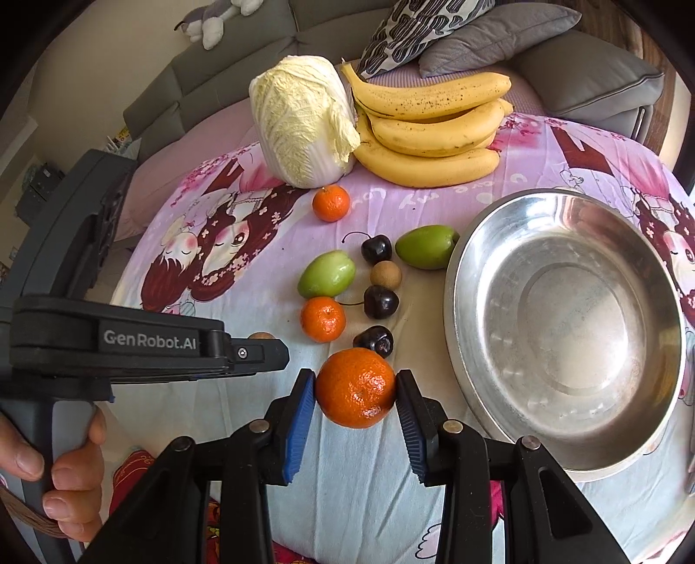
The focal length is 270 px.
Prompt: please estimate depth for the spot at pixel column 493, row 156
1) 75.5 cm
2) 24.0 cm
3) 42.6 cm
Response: 2

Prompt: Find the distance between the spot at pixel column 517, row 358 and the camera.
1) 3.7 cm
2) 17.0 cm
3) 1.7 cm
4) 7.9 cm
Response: 2

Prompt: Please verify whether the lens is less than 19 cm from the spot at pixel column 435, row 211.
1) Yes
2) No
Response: 2

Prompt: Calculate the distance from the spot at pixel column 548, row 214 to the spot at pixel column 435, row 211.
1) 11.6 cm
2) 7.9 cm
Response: 1

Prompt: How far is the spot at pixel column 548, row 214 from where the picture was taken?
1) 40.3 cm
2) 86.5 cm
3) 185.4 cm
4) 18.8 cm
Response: 4

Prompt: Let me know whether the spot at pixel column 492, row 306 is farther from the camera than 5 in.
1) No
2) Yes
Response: 2

